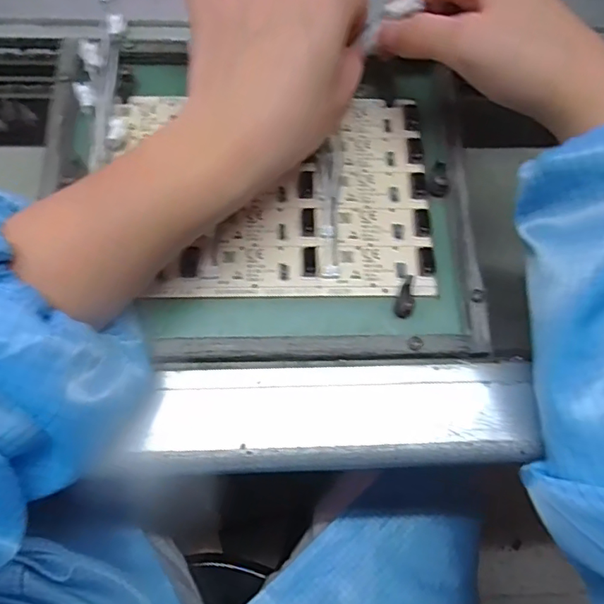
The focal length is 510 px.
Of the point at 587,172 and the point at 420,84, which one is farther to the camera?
the point at 420,84

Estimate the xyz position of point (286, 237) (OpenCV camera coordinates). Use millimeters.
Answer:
(-9, -36, 289)

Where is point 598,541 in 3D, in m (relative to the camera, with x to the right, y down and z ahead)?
(0.129, 0.104, 0.224)

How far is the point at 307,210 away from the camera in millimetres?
294

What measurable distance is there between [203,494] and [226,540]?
0.072m

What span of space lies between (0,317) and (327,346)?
0.475 ft

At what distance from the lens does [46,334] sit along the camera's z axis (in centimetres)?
17.7

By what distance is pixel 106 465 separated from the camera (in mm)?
234

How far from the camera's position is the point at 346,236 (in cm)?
29.2

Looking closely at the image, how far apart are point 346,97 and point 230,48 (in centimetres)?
6.5

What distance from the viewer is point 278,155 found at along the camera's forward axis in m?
0.240

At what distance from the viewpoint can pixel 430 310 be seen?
0.934 ft

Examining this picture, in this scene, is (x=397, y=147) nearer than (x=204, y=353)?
No

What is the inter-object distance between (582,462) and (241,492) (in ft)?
2.011

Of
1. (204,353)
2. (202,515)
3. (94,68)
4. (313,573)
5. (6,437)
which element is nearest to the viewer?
(6,437)

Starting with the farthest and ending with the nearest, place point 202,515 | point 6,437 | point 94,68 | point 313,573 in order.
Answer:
1. point 202,515
2. point 313,573
3. point 94,68
4. point 6,437

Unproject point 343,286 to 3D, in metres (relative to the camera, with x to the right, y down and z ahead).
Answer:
(0.023, -0.009, 0.284)

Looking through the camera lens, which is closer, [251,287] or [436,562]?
[251,287]

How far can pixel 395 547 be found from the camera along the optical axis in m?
0.428

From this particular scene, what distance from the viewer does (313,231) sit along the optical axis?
0.289 m

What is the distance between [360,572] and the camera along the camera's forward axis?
412 mm

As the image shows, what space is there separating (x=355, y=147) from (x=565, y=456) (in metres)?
0.202

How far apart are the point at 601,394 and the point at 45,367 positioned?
0.733 ft
